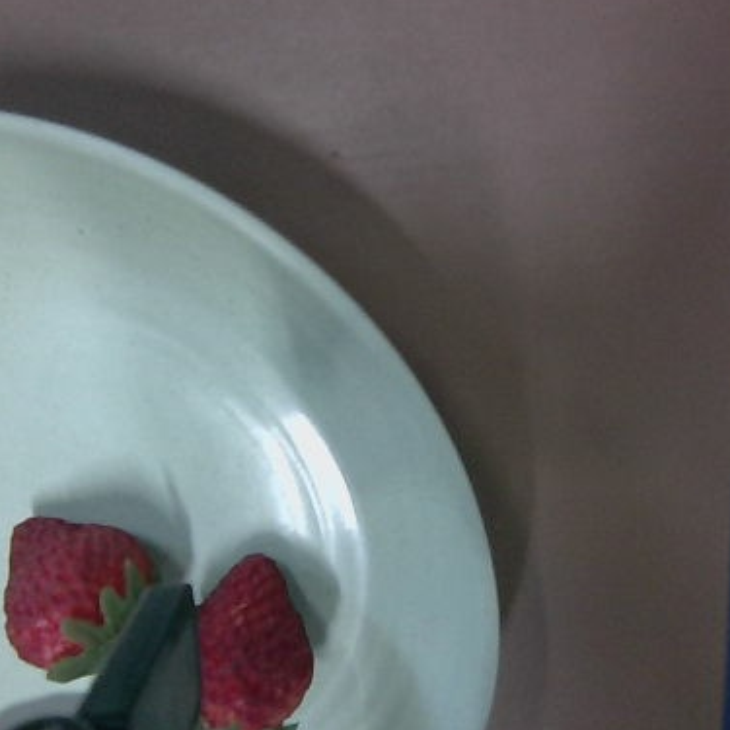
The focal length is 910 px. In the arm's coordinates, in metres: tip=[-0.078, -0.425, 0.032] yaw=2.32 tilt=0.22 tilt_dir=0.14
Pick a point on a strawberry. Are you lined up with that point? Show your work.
Strawberry: pixel (252, 631)
Where the gripper would land: (480, 525)
Error right in the picture ≈ -0.046 m
Error up in the picture ≈ -0.019 m
Picture right, in the arm's axes = (cos(yaw), sin(yaw)) = (cos(2.32), sin(2.32)) = (-0.681, 0.732)
Picture up, in the arm's axes = (-sin(yaw), cos(yaw)) = (-0.732, -0.681)
Move = error right * picture right + error up * picture up = -0.046 * (-0.681, 0.732) + (-0.019) * (-0.732, -0.681) = (0.045, -0.021) m
Target = tip + move = (-0.078, -0.425) + (0.045, -0.021) = (-0.033, -0.446) m
Length of the move = sqrt(0.045^2 + (-0.021)^2) = 0.050 m
Lined up (within 0.02 m)? 0.050 >= 0.02, so no
